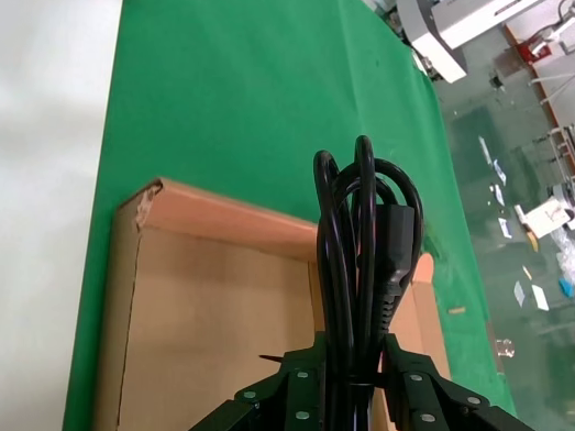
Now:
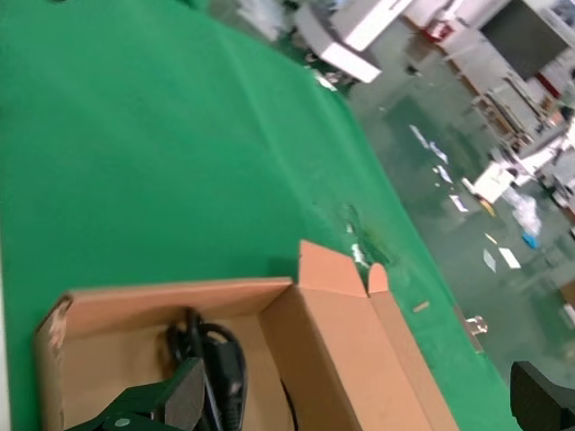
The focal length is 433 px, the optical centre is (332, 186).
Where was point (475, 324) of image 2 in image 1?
[503, 346]
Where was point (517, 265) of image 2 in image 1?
[545, 307]
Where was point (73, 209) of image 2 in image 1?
[172, 108]
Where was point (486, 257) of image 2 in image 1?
[516, 290]
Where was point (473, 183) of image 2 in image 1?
[525, 212]
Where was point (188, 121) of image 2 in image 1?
[289, 61]
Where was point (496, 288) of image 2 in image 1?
[517, 323]
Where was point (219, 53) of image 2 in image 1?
[331, 5]
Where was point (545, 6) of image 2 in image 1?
out of view
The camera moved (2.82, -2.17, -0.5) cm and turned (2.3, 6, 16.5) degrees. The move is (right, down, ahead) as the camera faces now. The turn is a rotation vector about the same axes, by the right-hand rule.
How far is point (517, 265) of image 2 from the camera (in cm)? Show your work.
Same point in image 1: (545, 307)
Lens distortion: small
Without the rotation = (545, 307) rotated by (-2.3, -6, -16.5) degrees = (520, 262)
Shift in x = 520 - 517 = 3 px, too small to triangulate
Depth by eye ~ 356.8 cm
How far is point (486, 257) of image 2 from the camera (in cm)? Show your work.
Same point in image 1: (516, 290)
Lens distortion: small
Without the rotation = (516, 290) rotated by (-2.3, -6, -16.5) degrees = (490, 255)
Shift in x = 490 - 486 = 4 px, too small to triangulate
Depth by eye ~ 322.0 cm
